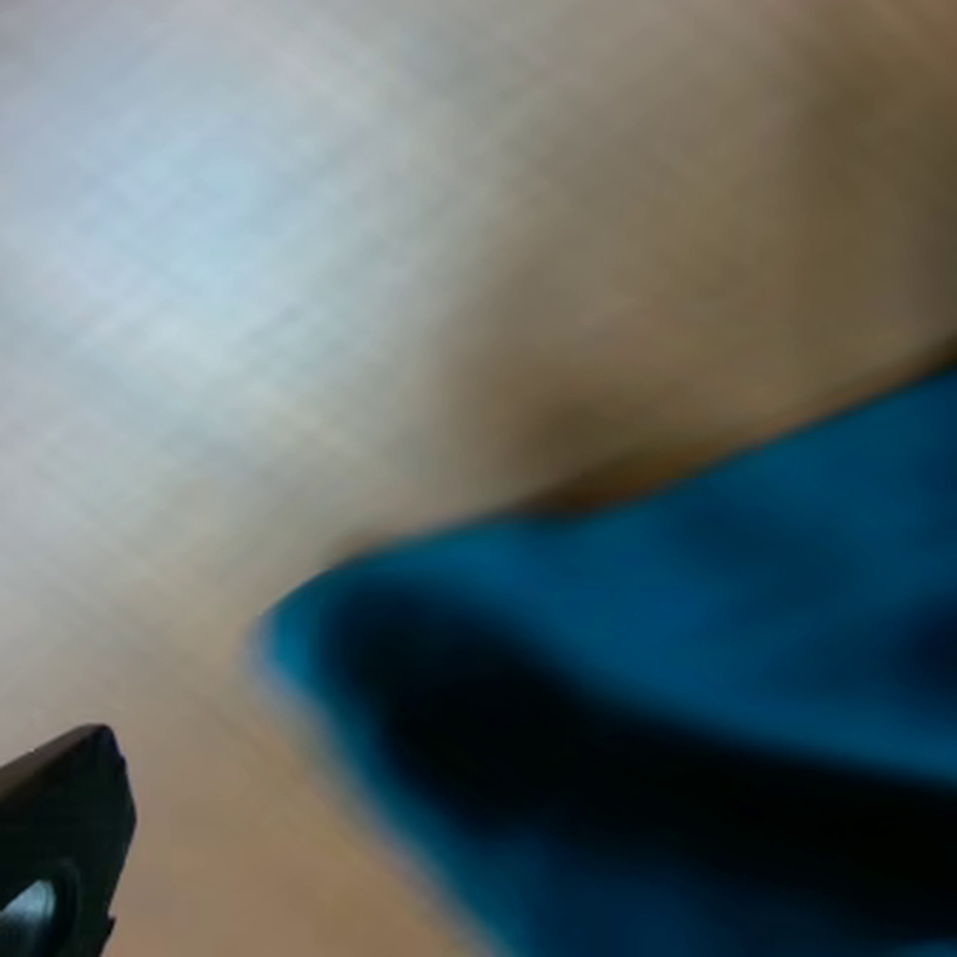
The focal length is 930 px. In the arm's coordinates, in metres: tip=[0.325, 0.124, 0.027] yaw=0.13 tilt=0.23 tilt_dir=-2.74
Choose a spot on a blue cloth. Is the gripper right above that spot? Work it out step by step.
Blue cloth: pixel (684, 702)
Where the gripper would land: (640, 549)
Offset right in the image: about 0.007 m
Offset up in the image: about -0.028 m
Image right, in the arm's axes = (cos(yaw), sin(yaw)) = (cos(0.13), sin(0.13)) = (0.992, 0.130)
Image up, in the arm's axes = (-sin(yaw), cos(yaw)) = (-0.130, 0.992)
Move = offset right * image right + offset up * image up = 0.007 * (0.992, 0.130) + (-0.028) * (-0.130, 0.992) = (0.011, -0.027) m
Target = tip + move = (0.325, 0.124) + (0.011, -0.027) = (0.336, 0.097) m
Length of the move = sqrt(0.011^2 + (-0.027)^2) = 0.029 m
Lined up (within 0.02 m)? 0.029 >= 0.02, so no
